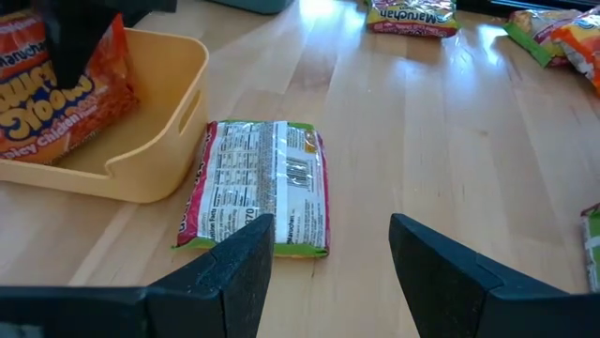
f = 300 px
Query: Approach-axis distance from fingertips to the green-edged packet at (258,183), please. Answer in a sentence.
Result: For the fingertips to be even with the green-edged packet at (258,183), the arm must advance 12.6 centimeters.
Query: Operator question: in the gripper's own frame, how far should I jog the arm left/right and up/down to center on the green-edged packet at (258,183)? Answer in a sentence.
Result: It's 4.6 centimeters left and 3.5 centimeters down in the gripper's frame.
